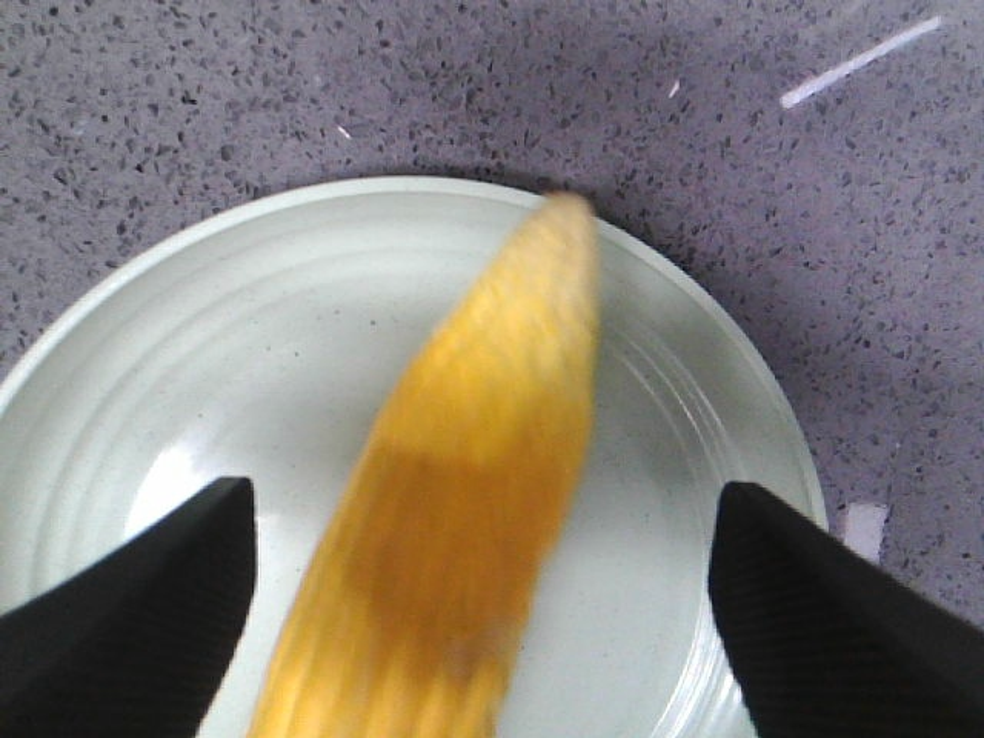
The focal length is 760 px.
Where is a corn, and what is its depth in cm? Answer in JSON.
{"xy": [402, 634], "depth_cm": 14.0}
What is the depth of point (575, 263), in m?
0.16
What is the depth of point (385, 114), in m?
0.18
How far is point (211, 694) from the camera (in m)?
0.10
